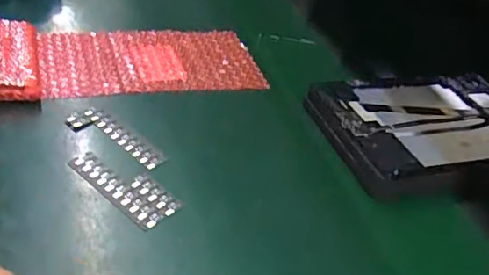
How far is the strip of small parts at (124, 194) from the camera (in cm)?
42.1
